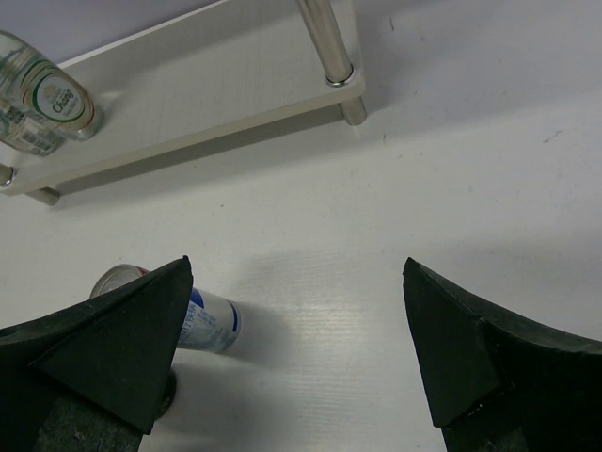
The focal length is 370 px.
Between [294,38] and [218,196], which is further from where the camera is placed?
[218,196]

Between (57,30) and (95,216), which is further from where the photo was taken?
(57,30)

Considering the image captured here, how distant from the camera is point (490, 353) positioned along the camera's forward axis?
0.074 meters

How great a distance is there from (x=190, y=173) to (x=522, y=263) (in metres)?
0.374

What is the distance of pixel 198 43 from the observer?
451 millimetres

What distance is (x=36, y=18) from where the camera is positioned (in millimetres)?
616

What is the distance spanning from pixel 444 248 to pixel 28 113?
457 millimetres

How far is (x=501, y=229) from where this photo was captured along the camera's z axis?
31.2 cm

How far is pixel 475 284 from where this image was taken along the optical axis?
0.303m

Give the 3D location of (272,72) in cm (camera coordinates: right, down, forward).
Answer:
(-3.8, -15.7, 38.4)

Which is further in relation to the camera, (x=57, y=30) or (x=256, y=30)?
(x=57, y=30)

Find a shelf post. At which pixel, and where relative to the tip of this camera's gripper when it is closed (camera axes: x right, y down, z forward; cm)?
(324, 42), offset (1.9, -16.9, 15.7)

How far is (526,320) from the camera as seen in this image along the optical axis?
8.5cm

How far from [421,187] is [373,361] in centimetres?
16.3

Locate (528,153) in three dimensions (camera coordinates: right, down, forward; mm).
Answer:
(196, -64, 328)

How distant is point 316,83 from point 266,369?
27.3cm

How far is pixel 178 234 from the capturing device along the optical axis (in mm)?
434

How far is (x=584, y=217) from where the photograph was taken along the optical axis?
11.54 inches
